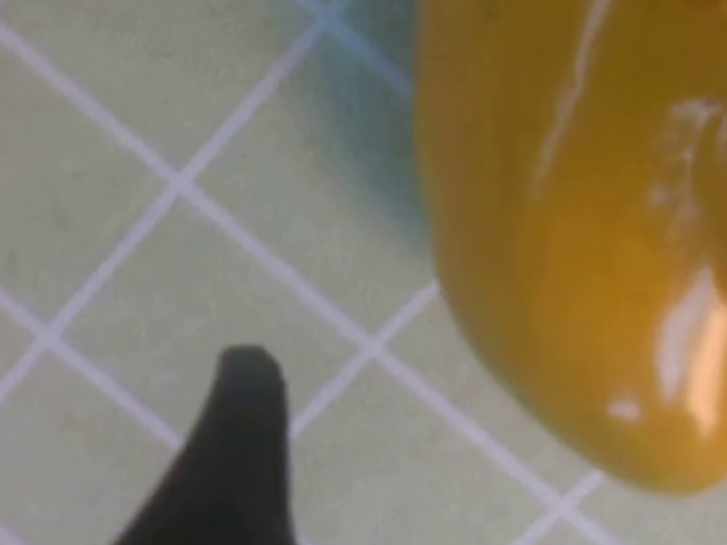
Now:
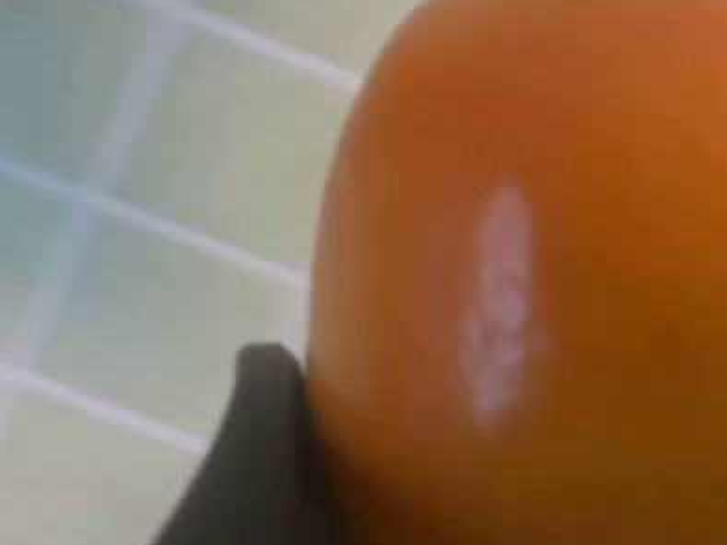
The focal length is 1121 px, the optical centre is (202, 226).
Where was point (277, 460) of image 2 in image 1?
on the gripper
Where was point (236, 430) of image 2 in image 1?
on the gripper
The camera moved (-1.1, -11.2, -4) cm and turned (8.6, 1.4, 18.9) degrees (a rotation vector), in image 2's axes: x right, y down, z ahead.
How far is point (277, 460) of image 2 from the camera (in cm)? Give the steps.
In image 1: it moves with the camera, so can't triangulate
Estimated depth ≈ 9.0 cm
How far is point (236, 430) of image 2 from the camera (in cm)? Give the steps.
In image 1: it moves with the camera, so can't triangulate
Estimated depth ≈ 9.6 cm
